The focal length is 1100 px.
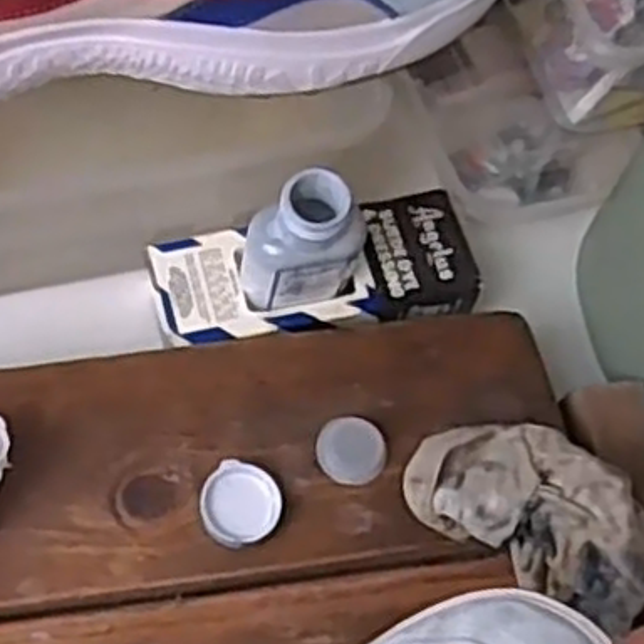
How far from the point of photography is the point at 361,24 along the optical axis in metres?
0.423

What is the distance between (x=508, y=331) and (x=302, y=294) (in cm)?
8.8

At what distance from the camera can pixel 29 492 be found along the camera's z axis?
422 millimetres

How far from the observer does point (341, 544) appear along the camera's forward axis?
17.12 inches

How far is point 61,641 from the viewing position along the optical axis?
404mm

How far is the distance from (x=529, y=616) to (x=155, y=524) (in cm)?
18.1

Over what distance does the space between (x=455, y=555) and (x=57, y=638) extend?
6.13 inches

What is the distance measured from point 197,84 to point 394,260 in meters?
0.128

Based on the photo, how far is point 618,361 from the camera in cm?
49.9

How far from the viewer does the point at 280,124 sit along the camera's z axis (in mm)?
530

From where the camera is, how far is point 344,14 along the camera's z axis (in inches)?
16.47

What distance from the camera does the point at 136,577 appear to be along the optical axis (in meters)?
0.418

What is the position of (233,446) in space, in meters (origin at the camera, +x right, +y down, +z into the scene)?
(-0.036, 0.050, 0.443)

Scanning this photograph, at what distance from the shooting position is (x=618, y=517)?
0.414 meters

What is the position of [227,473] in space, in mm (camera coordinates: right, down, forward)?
(-38, 59, 428)

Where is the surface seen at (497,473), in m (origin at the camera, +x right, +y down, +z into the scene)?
(0.064, 0.057, 0.429)
